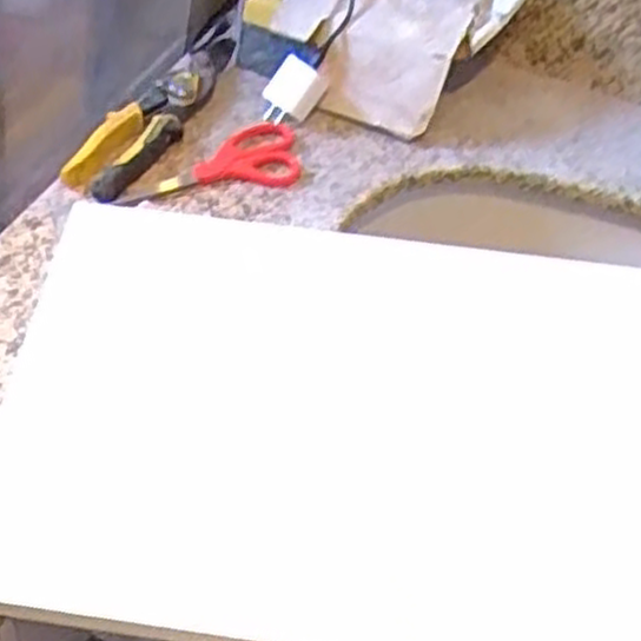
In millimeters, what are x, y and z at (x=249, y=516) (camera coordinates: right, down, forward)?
(-55, 149, 698)

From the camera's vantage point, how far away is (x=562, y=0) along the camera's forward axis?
0.844 meters

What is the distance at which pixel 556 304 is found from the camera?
658 mm

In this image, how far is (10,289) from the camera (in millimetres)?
653

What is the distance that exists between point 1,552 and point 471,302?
38.2 centimetres

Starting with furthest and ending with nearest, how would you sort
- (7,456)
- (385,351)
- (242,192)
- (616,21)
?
(616,21)
(242,192)
(385,351)
(7,456)

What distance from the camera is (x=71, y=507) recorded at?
65.8 cm

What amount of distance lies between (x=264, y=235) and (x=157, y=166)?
5.29 inches

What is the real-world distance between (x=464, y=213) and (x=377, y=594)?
1.111ft

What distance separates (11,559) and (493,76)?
2.020 feet

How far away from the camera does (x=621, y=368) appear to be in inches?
25.77

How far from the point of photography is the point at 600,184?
0.797 m

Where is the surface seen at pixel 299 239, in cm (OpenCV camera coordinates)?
(-1.6, -6.0, 67.6)

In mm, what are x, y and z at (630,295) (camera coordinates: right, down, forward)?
(211, -18, 657)

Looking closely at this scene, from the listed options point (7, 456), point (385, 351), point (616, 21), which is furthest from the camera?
point (616, 21)

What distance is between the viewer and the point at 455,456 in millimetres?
677

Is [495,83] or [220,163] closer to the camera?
[220,163]

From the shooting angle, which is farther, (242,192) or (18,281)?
(242,192)

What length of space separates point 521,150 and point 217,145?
26.7 cm

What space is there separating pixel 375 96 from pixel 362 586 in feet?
1.325

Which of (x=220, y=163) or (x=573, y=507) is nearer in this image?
(x=573, y=507)

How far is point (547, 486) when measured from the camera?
653mm

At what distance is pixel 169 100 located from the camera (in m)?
0.788
